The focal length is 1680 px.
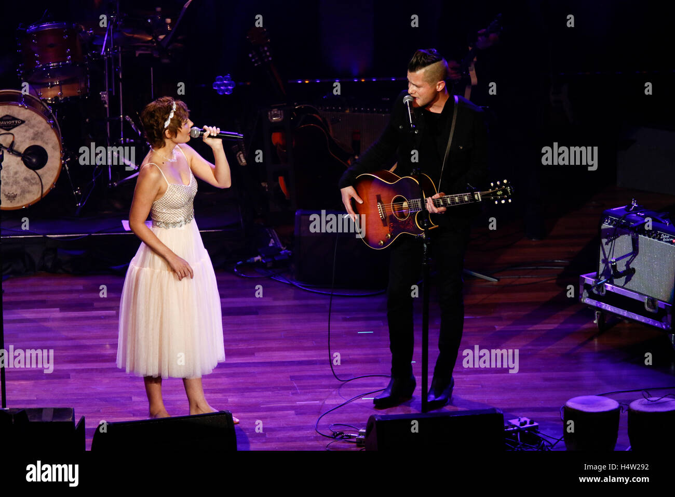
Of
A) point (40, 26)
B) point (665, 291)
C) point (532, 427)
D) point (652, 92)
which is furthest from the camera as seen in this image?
point (652, 92)

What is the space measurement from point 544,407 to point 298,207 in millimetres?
8225

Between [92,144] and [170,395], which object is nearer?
[170,395]

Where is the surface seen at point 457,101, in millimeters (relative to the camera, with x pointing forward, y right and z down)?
(9523, 680, -833)

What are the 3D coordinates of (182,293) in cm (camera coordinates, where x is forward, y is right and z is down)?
(907, -84, 25)

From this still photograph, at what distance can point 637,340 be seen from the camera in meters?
12.4

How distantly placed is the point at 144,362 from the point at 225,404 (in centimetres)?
131

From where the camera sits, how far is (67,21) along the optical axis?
1973cm

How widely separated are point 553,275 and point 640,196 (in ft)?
17.9

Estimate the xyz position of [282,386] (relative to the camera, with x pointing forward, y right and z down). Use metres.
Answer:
(10.86, -0.35, 0.89)

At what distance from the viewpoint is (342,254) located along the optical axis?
14.9 meters

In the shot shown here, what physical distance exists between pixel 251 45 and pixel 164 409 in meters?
10.6

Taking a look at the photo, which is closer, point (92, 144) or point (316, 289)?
point (316, 289)

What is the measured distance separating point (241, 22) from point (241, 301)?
671 cm

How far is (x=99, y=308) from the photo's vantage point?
13.9 metres

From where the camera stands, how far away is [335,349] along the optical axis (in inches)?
478

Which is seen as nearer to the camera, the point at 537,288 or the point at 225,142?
the point at 537,288

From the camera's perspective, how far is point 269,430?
9.57 metres

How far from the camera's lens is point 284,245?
56.9 feet

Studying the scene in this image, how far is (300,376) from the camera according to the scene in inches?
440

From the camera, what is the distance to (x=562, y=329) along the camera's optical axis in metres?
12.8

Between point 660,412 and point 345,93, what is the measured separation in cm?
1149

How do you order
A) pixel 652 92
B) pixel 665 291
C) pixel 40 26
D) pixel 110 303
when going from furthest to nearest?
pixel 652 92
pixel 40 26
pixel 110 303
pixel 665 291
